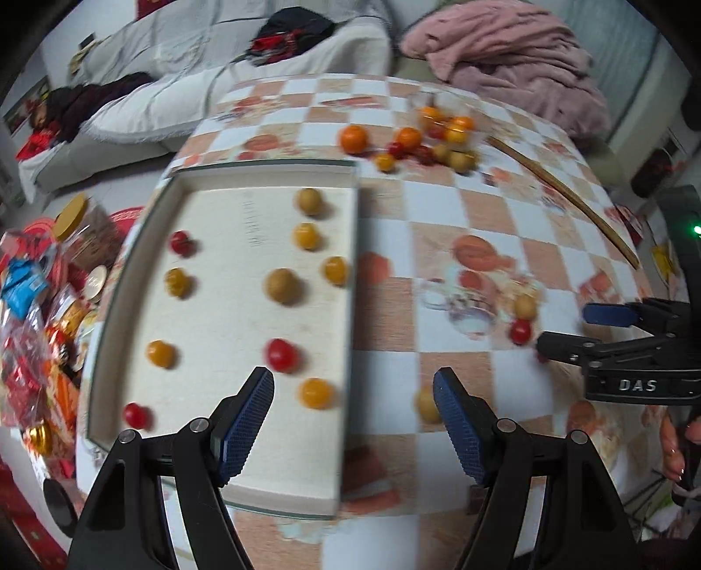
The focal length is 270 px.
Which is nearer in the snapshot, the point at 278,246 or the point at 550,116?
the point at 278,246

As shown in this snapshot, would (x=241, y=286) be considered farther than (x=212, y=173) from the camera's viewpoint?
No

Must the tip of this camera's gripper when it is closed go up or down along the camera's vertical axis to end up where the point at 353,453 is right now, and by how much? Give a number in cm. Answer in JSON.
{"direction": "down", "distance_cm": 7.2}

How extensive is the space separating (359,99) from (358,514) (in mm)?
539

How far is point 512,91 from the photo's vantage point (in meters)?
0.48

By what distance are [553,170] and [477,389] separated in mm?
409

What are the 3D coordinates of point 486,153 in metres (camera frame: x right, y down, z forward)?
(0.197, -0.216, 0.323)

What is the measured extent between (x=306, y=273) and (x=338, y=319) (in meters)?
0.05

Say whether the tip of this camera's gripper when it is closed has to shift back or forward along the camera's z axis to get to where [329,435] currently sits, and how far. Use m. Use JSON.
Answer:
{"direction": "forward", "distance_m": 0.037}

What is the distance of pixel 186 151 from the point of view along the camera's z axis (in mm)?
303

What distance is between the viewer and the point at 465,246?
243 millimetres

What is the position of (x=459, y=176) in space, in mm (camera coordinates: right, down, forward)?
(131, -152, 290)

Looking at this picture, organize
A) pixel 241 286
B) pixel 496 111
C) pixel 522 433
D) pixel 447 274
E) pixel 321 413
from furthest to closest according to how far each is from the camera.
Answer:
pixel 496 111
pixel 447 274
pixel 241 286
pixel 321 413
pixel 522 433

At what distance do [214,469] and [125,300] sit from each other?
0.706 feet

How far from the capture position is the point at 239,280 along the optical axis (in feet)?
0.69

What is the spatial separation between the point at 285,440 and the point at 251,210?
210 mm

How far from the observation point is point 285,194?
0.843ft

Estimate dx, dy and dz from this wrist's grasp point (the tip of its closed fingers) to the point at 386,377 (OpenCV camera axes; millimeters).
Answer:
(24, 22, 60)

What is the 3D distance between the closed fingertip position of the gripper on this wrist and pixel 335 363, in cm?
6.1

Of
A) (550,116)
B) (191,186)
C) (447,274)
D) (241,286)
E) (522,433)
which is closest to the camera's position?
(522,433)

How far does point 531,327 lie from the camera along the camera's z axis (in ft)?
0.64

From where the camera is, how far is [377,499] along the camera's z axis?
15.1 centimetres

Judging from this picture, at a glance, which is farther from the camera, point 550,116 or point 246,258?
point 550,116

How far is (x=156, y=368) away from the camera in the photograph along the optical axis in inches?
6.90

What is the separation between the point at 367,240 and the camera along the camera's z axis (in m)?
0.24

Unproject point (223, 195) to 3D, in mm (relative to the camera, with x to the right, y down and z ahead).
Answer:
(-141, -113, 255)

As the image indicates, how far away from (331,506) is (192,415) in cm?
12.0
